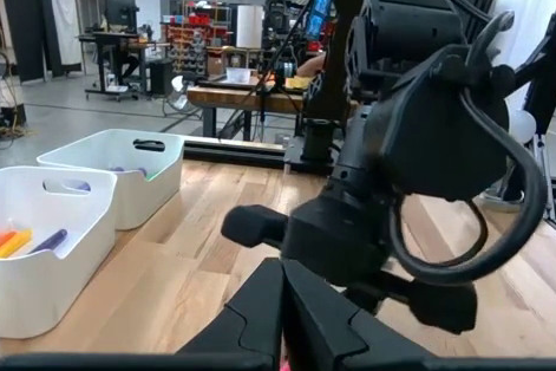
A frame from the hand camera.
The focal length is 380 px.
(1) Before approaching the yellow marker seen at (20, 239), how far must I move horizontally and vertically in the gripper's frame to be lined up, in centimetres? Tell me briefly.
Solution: Move the gripper 27.6 centimetres left and 12.0 centimetres down.
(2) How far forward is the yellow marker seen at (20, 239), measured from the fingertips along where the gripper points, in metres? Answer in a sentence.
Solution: Ignoring sideways offset, the yellow marker seen at (20, 239) is ahead of the fingertips along the tool axis by 0.298 metres.
